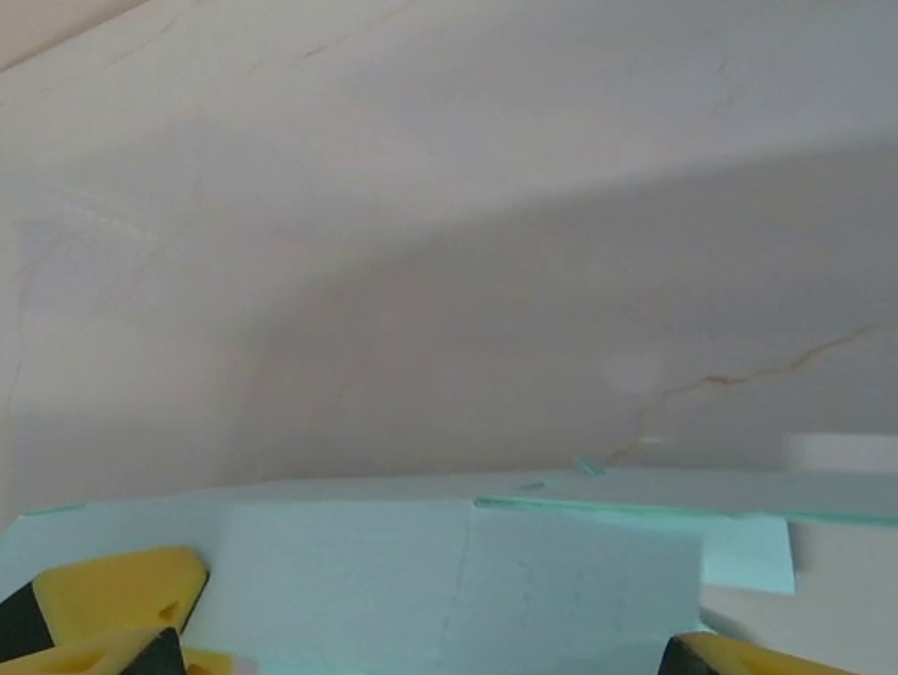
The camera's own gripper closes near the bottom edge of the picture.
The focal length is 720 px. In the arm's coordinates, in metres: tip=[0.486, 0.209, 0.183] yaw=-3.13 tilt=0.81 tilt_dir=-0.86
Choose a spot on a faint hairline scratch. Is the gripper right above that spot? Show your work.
Faint hairline scratch: pixel (644, 428)
Going straight down, the gripper lands at: (557, 616)
Offset right in the image: about -0.019 m, after correcting for the viewing angle (in raw pixels, the point is right of the landing spot)
Offset up in the image: about 0.044 m
Image right, in the arm's axes = (cos(yaw), sin(yaw)) = (cos(-3.13), sin(-3.13)) = (-1.000, -0.012)
Image up, in the arm's axes = (-sin(yaw), cos(yaw)) = (0.012, -1.000)
Move = offset right * image right + offset up * image up = -0.019 * (-1.000, -0.012) + 0.044 * (0.012, -1.000) = (0.020, -0.044) m
New position = tip + move = (0.486, 0.209) + (0.020, -0.044) = (0.506, 0.165) m
Distance to move = sqrt(0.020^2 + (-0.044)^2) = 0.048 m
Lined up (within 0.02 m)? 0.048 >= 0.02, so no
